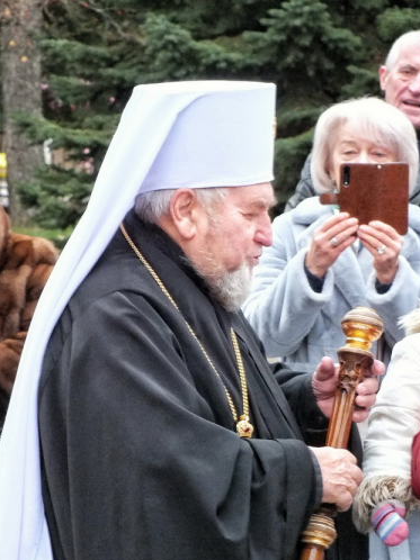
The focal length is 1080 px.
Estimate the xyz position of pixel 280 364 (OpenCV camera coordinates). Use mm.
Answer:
(214, 256, 3243)

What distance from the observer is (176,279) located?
252 centimetres

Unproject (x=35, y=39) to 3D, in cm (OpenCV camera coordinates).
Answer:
(-210, -289, 1291)

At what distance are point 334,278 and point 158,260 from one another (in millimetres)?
1271

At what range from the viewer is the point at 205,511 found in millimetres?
2218

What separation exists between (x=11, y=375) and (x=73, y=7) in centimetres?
1077

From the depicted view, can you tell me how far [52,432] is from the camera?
2372 millimetres

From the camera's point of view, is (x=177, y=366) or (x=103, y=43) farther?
(x=103, y=43)

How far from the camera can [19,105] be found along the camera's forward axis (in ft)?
50.5

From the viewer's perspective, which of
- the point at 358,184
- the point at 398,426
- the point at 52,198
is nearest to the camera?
the point at 398,426

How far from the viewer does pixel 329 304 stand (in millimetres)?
3691

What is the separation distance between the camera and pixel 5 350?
4098 millimetres

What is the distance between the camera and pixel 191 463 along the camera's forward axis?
2226mm

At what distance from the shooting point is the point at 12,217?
14.1 metres

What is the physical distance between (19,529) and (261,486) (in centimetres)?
55

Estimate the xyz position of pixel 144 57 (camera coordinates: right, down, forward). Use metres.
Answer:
(-0.65, -2.22, 10.74)

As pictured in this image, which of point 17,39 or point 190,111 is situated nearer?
point 190,111

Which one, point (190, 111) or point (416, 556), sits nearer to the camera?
point (190, 111)

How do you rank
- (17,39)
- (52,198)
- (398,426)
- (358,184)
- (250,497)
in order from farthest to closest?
(17,39), (52,198), (358,184), (398,426), (250,497)

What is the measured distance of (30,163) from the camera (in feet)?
48.7

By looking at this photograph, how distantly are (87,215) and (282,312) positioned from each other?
4.05 ft

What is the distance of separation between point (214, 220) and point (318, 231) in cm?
98

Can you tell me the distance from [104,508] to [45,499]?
0.23 meters
